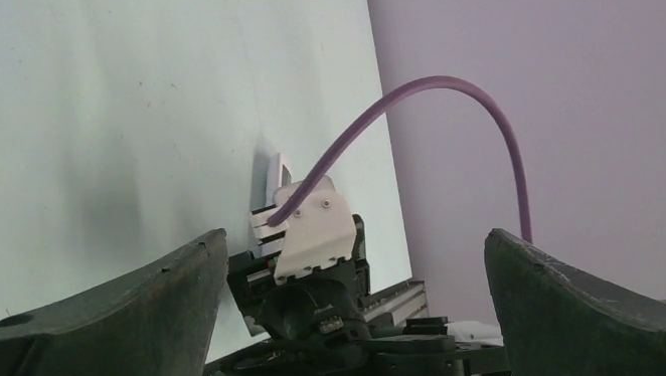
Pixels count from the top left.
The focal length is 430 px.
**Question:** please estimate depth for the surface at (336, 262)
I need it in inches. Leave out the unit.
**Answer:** 12.1

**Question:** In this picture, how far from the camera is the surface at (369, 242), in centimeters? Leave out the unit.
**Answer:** 70.6

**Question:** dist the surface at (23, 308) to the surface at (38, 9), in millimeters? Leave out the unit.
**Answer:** 196

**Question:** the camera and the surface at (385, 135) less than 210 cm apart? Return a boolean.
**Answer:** True

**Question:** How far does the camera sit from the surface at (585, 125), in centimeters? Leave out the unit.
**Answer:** 75.0

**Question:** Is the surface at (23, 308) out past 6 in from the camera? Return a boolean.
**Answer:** True

